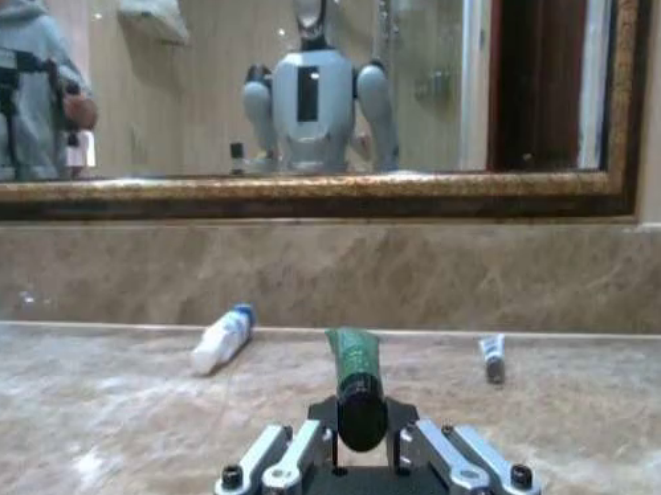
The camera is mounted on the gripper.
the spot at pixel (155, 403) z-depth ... 466 mm.
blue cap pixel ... (244, 311)
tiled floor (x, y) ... Not in view.
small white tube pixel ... (493, 356)
